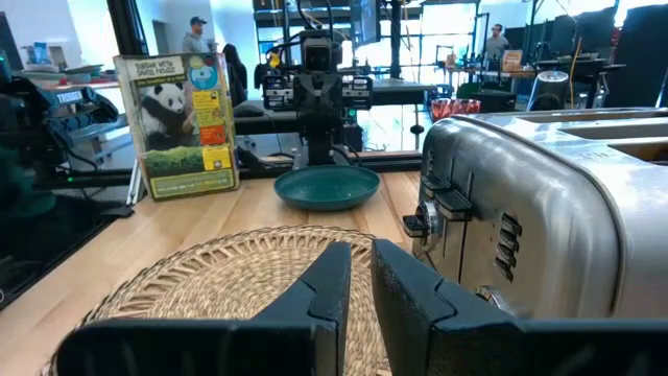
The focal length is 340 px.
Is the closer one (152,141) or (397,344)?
(397,344)

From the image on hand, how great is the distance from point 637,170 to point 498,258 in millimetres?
87

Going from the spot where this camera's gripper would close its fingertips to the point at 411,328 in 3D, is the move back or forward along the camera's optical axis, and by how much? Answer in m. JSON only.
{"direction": "back", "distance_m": 0.040}

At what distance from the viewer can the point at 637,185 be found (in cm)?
16.5

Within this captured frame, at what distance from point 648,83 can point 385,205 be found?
4.50 metres

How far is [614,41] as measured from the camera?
348.8cm

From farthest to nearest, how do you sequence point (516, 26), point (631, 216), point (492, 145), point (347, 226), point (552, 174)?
point (516, 26) > point (347, 226) > point (492, 145) > point (552, 174) > point (631, 216)

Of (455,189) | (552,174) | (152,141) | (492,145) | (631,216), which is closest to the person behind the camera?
(631,216)

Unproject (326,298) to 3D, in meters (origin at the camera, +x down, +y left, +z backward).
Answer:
(0.021, 0.001, -0.066)

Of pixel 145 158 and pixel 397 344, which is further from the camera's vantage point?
pixel 145 158

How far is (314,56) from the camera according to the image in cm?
57.4

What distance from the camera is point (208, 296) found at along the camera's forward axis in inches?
14.57

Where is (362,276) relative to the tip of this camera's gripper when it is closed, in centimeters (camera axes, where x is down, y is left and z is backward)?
(8.4, -2.7, -29.3)

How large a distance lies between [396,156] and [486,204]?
0.59 m

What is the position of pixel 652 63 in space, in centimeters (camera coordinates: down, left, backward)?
(-130.8, -331.7, -346.0)

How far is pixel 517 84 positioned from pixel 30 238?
5.37 m

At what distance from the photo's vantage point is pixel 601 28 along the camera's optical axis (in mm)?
3494

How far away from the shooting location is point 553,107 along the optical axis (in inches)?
56.76

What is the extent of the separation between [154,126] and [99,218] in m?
0.18

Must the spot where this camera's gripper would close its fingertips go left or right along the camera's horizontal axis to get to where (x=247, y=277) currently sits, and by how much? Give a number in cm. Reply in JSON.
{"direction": "left", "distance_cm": 10.9}

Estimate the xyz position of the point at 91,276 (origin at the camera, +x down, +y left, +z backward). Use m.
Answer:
(0.109, 0.303, -0.425)

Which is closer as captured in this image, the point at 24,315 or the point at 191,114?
the point at 24,315

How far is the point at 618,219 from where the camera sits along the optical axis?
0.521ft

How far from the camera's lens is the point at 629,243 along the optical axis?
0.509 ft

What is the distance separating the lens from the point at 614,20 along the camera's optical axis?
3.44 m

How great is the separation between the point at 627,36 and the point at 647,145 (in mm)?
4654

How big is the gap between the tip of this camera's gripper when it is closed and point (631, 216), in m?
0.14
